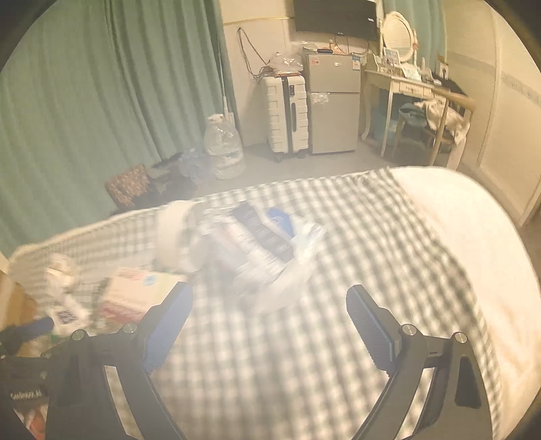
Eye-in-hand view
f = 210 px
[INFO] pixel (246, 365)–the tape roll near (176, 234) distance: 0.135 meters.
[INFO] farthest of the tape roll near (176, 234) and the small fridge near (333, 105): The small fridge.
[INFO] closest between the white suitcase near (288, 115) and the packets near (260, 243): The packets.
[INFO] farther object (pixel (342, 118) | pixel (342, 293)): Pixel (342, 118).
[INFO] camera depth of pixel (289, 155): 1.478 meters.
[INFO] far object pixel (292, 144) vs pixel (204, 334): Pixel (292, 144).
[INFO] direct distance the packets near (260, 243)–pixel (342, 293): 0.094 meters.
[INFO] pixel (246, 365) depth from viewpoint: 0.156 meters.
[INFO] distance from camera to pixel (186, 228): 0.188 meters.
